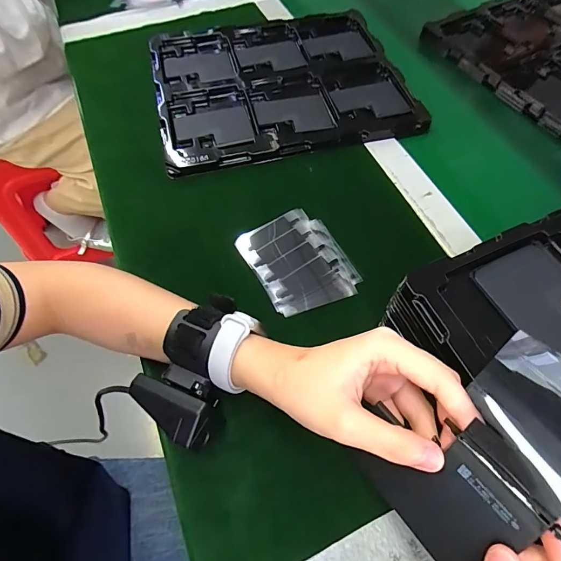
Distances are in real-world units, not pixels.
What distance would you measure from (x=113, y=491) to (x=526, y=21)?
36.70 inches

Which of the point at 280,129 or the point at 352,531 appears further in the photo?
the point at 280,129

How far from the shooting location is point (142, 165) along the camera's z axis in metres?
0.45

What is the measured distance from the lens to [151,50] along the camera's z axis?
56.3cm

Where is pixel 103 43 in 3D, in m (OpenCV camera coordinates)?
(-0.261, -0.355, 0.596)

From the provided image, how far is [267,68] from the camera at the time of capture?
541mm

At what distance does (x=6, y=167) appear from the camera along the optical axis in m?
0.90

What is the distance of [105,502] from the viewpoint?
40.0cm

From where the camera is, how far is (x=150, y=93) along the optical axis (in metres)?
0.51

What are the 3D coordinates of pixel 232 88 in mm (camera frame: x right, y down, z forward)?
(-62, -262, 523)

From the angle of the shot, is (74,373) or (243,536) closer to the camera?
(243,536)

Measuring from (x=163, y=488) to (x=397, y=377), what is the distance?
322mm

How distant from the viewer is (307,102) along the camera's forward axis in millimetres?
497

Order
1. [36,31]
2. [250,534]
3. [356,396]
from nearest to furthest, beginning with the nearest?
[356,396] → [250,534] → [36,31]

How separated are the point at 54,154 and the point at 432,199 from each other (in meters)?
0.76

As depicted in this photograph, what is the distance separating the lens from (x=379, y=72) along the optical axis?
519 mm

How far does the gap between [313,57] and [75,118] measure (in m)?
0.49

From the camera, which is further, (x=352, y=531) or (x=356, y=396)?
(x=352, y=531)

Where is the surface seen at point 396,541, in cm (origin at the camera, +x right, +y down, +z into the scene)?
(8.1, 18.1, 24.7)

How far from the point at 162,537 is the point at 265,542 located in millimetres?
182

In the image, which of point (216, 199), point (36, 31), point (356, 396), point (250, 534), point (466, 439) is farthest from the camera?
point (36, 31)

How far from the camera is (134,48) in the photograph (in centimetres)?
58.3

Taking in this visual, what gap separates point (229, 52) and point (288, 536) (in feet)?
2.02
